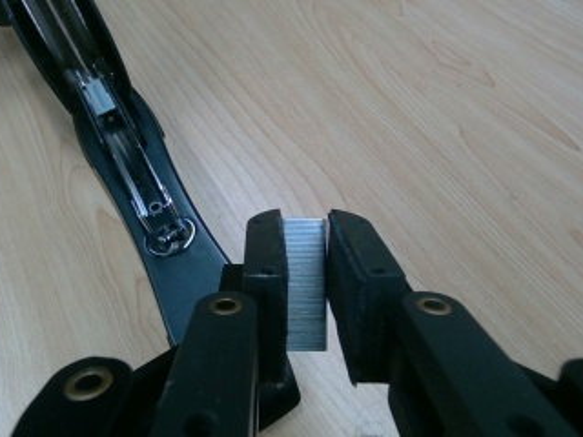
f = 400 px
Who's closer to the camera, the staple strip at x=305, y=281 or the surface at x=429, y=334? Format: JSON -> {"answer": "surface at x=429, y=334"}
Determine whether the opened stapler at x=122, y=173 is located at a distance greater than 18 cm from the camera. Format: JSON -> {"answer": true}
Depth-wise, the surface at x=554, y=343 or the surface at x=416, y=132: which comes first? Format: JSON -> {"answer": "surface at x=554, y=343"}
